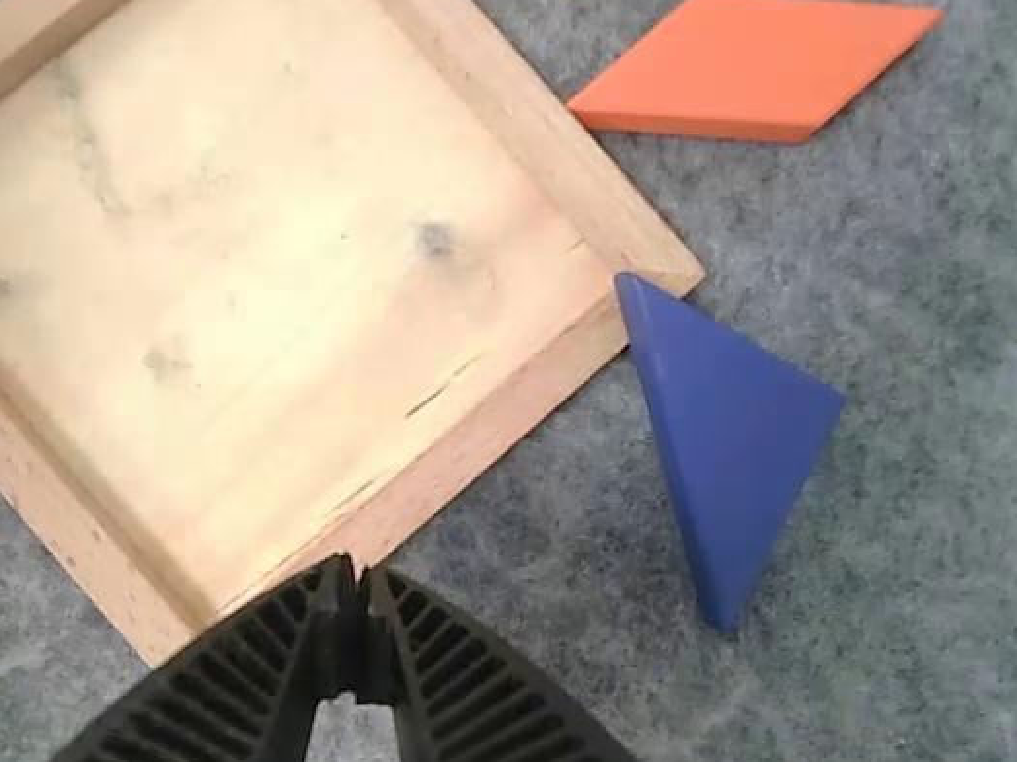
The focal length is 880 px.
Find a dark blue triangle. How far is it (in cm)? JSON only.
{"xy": [723, 437], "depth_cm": 16.1}
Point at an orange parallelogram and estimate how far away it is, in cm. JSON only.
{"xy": [754, 63], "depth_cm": 17.0}
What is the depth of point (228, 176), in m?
0.170
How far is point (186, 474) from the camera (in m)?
0.167
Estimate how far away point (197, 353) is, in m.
0.168
